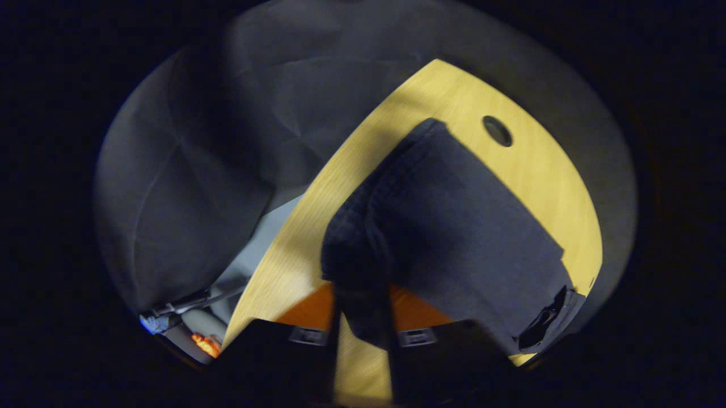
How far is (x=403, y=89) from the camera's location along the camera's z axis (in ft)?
0.51

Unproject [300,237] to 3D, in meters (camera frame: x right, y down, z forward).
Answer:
(-0.044, 0.024, 0.123)

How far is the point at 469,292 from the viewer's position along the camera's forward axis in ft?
0.40

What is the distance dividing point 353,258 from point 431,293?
0.07 m

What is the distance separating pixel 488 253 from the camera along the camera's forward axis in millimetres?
126

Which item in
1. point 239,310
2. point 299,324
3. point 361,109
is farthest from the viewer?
point 361,109

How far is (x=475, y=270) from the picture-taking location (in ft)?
0.41

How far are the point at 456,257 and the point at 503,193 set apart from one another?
8.7 cm

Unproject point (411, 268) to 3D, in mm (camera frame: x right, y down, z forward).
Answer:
(36, 51, 124)

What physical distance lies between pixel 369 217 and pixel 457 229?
71 mm

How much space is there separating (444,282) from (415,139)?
135mm

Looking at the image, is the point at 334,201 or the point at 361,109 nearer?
the point at 334,201

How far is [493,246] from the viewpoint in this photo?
12.7 cm

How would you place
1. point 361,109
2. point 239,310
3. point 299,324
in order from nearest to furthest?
point 299,324 < point 239,310 < point 361,109

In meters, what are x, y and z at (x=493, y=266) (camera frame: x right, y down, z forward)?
(0.117, 0.059, 0.124)

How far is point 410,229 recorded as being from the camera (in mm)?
128

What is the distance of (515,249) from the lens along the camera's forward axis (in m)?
0.12

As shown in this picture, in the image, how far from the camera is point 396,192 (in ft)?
0.44

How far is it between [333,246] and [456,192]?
0.11 metres

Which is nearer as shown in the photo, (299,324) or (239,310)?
(299,324)

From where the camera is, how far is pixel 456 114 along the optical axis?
0.508 ft

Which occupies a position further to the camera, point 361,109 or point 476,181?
point 361,109

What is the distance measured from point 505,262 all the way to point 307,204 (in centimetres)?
18.4
